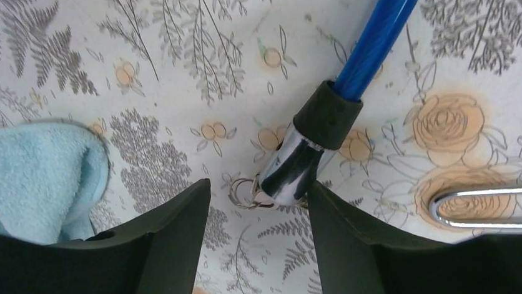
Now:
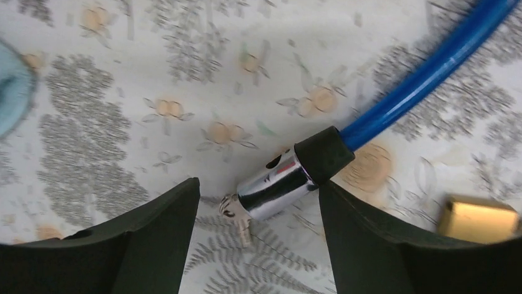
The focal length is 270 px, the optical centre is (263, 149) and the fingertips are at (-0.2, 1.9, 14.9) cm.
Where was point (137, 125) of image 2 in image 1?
[192, 155]
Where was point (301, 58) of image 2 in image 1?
[324, 29]
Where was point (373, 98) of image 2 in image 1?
[432, 40]
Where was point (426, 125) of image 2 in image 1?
[518, 44]
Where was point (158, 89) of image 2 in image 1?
[197, 116]
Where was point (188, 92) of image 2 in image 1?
[225, 110]
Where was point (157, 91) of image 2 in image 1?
[197, 119]
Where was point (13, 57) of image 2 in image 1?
[83, 132]
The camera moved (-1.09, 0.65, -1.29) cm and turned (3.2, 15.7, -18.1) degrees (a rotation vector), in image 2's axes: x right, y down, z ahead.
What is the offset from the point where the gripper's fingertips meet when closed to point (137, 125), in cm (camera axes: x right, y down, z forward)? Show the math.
In image 1: (192, 155)
Lens distortion: small
Corrected for the turn = (192, 155) rotated by (-3.2, -15.7, 18.1) degrees = (105, 134)
Parallax in x = 105 - 137 = -32 px
Pixels from centre = 105 - 263 = -158 px
Depth = (focal length * move right - pixels from centre * move ahead) / parallax = (270 * (-1.09) - (-158) * (-1.29)) / (-32) = (-294.3 - 203.82) / (-32) = -498.12 / (-32) = 15.6 cm
Right of the camera = (x - centre x) * depth / focal length = (137 - 263) * 15.6 / 270 = -7.3 cm
Down from the camera = (y - centre y) * depth / focal length = (125 - 149) * 15.6 / 270 = -1.4 cm
Offset = (right, down, depth) - fingertips = (-7.3, -1.4, 15.6) - (-0.2, 1.9, 14.9) = (-7.1, -3.3, 0.7) cm
Between the fingers? no
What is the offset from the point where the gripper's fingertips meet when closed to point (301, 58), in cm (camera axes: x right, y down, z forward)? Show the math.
In image 1: (324, 29)
Lens distortion: small
Corrected for the turn = (324, 29) rotated by (-3.2, -15.7, 18.1) degrees = (279, 63)
Parallax in x = 279 - 301 = -22 px
Pixels from centre = 279 - 263 = 16 px
Depth = (focal length * move right - pixels from centre * move ahead) / parallax = (270 * (-1.09) - 16 * (-1.29)) / (-22) = (-294.3 - (-20.64)) / (-22) = -273.66 / (-22) = 12.4 cm
Right of the camera = (x - centre x) * depth / focal length = (301 - 263) * 12.4 / 270 = 1.7 cm
Down from the camera = (y - centre y) * depth / focal length = (58 - 149) * 12.4 / 270 = -4.2 cm
Offset = (right, down, depth) - fingertips = (1.7, -4.2, 12.4) - (-0.2, 1.9, 14.9) = (1.9, -6.1, -2.5) cm
Between the fingers? no
